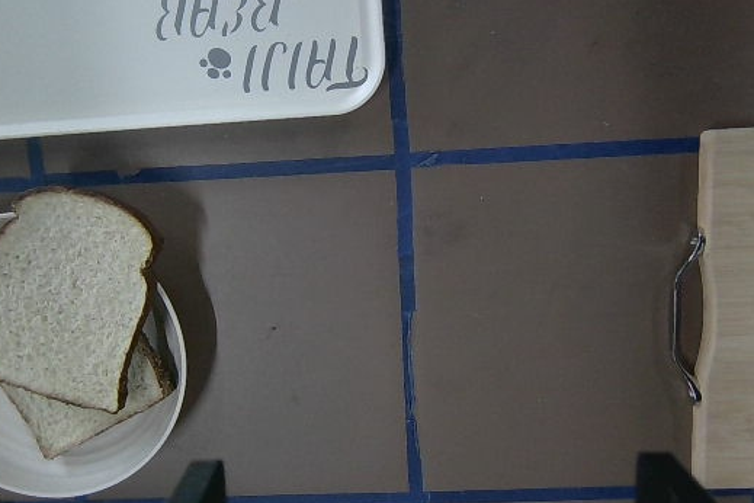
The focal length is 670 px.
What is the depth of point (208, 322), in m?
0.465
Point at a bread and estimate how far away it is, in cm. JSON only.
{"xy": [55, 308], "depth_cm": 42.0}
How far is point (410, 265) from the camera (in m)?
0.451
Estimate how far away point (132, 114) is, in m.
0.439
